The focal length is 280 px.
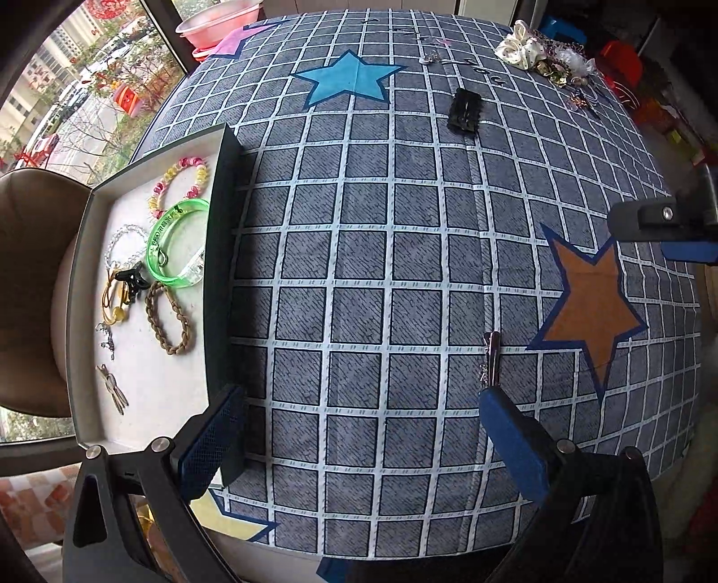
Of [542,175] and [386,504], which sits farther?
[542,175]

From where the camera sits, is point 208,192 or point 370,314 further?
point 208,192

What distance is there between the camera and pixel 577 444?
6.21 inches

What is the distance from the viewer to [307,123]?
0.714 feet

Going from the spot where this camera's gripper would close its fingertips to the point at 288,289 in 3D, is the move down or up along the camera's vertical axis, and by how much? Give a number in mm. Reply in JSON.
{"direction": "up", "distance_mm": 47}

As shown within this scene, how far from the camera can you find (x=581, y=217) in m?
0.190

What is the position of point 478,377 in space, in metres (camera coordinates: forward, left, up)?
(0.172, -0.078, -0.048)

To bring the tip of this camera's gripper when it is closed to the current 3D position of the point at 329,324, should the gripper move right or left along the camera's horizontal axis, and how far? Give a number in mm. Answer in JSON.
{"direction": "left", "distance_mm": 22}

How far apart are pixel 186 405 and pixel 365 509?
0.157 m

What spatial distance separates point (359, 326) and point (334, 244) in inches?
2.41

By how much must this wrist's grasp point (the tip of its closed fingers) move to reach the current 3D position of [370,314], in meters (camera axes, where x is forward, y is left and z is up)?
(0.055, -0.006, 0.030)

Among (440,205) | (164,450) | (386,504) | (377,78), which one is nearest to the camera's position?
(164,450)

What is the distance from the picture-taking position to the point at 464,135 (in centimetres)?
20.6

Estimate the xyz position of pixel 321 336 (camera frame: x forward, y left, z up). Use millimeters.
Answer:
(185, 28, -20)

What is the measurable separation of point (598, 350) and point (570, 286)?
6.2 cm

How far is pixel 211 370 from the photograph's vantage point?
153 millimetres

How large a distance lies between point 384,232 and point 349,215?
3.0cm

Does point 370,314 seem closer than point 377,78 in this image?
Yes

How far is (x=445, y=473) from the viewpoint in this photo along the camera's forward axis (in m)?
0.163

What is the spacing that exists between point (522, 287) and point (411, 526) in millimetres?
199

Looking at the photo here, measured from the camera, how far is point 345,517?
0.528ft

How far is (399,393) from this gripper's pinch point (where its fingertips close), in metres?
0.056

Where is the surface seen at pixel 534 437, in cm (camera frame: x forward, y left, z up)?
(6.8, -5.5, -4.1)

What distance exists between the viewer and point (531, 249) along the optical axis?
18.8 cm

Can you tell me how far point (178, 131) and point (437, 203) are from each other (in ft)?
1.034

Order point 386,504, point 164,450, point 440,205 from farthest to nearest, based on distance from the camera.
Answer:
point 440,205 → point 386,504 → point 164,450

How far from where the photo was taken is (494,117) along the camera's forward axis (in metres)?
0.211
